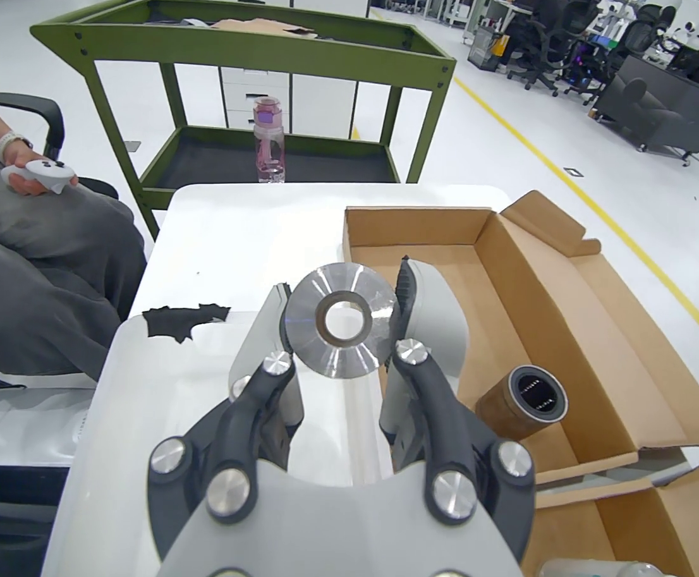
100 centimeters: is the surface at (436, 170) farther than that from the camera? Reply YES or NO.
YES

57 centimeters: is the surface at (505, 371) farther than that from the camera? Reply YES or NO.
NO

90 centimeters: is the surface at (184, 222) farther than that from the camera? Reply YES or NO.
NO

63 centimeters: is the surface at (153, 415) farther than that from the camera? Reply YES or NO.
NO

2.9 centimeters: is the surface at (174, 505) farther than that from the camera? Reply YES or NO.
YES

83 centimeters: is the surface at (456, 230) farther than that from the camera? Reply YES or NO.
NO

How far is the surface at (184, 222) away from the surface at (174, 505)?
~47 centimeters

